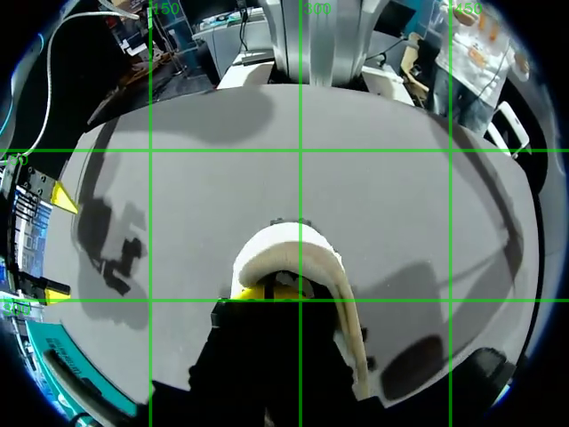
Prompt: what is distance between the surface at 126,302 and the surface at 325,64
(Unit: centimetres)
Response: 73.9

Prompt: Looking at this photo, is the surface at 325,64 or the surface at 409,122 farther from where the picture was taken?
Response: surface at 325,64

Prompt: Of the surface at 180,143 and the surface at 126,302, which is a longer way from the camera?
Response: surface at 180,143

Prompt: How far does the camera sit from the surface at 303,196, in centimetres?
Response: 20.7

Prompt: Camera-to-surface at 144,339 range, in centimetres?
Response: 16.3

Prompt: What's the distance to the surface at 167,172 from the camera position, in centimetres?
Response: 24.0

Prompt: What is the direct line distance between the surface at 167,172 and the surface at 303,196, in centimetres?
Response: 19.8

